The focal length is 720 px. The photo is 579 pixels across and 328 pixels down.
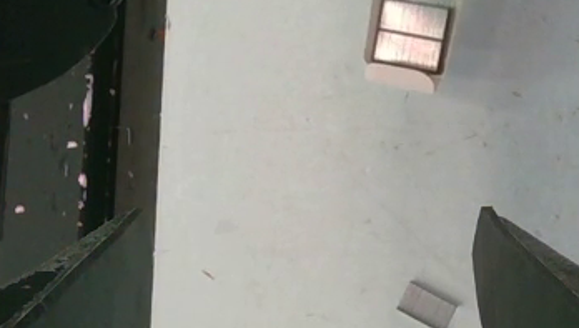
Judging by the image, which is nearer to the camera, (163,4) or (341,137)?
(341,137)

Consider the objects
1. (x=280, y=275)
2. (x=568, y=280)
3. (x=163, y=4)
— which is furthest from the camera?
(x=163, y=4)

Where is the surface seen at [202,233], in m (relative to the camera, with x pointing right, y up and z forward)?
(-0.039, -0.031, 0.323)

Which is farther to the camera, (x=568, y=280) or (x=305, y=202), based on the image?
(x=305, y=202)

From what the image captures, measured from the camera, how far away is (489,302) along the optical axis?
13.5 centimetres

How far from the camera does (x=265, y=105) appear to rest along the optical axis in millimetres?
324

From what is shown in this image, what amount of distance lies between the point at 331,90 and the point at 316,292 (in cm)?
8.8

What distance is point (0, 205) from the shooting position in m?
0.342

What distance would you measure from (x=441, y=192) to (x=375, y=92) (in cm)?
5.2

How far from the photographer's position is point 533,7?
0.306 meters

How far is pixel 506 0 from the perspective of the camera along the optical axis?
30.9cm

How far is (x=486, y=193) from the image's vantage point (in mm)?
302

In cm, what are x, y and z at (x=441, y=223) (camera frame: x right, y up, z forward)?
(6.5, -2.5, 30.4)

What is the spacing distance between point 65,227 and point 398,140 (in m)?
0.157

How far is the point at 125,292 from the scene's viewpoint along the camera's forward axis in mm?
131

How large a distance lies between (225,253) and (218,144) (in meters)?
0.049

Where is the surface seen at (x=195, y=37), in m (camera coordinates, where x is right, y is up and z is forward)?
(-0.043, 0.059, 0.334)

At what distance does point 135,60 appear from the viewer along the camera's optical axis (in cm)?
34.6

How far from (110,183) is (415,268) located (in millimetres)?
146

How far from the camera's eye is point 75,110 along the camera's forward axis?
33.9 cm

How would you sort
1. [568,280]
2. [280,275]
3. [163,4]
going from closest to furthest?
[568,280] → [280,275] → [163,4]

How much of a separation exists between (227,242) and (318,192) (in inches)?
1.83

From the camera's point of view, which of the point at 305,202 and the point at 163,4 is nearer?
the point at 305,202
